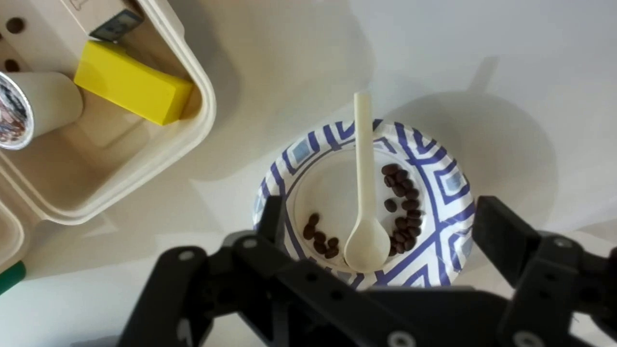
Input: how wide would u say the yellow block is
Give it in centimetres. Answer in JSON.
Output: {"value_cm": 3.1}
Input: Estimate the distance from the camera to the beige box. Give it in centimetres. Answer in JSON.
Output: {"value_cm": 21.8}
Input: Find the distance between the small white cup at pixel (55,99) and the bowl at pixel (451,181). Give it in centimetres. Answer in JSON.
Output: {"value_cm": 26.4}
